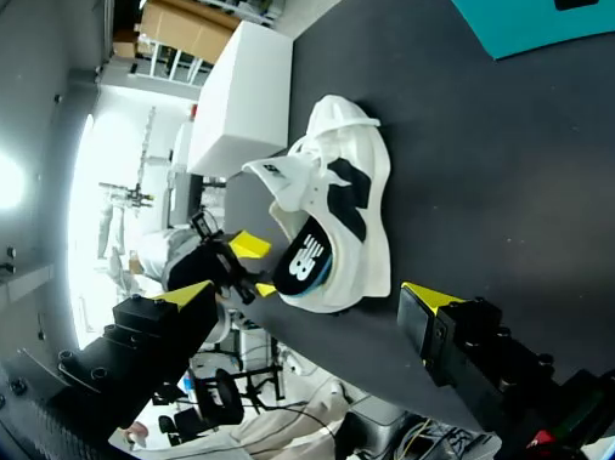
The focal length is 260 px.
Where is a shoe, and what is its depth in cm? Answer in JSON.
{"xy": [325, 186], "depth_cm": 27.8}
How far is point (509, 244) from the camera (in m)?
0.181
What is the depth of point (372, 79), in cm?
34.6
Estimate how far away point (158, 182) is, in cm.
376.1
